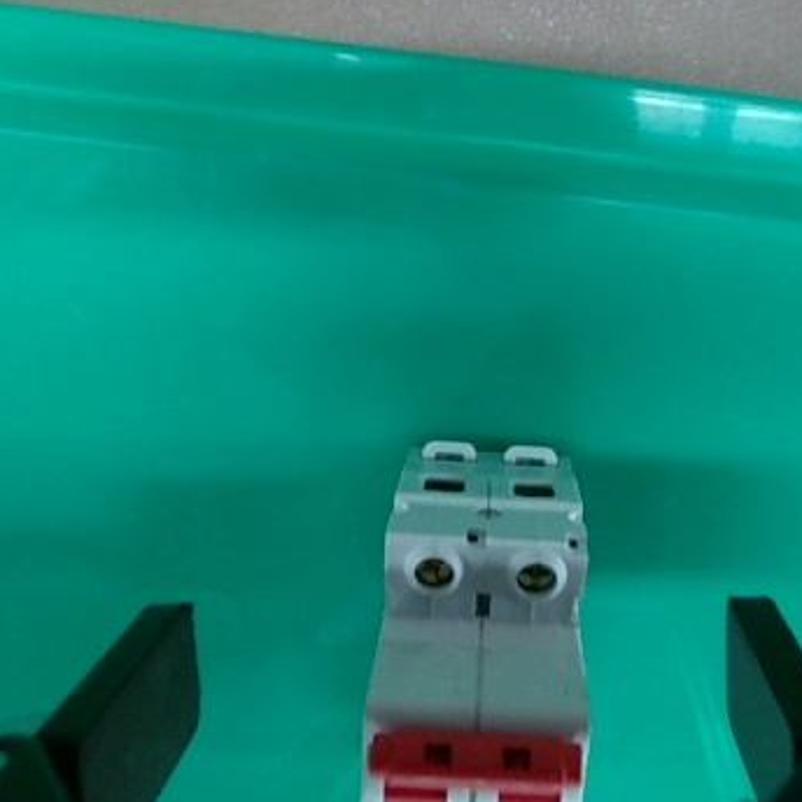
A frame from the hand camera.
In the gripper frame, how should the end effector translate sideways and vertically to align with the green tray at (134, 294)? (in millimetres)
left by 69 mm, up by 55 mm
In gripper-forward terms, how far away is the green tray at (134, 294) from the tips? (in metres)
approx. 0.031 m
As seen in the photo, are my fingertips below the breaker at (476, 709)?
no
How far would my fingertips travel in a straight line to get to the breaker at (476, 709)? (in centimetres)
approx. 2.7 cm
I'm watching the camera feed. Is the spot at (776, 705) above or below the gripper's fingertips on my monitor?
below
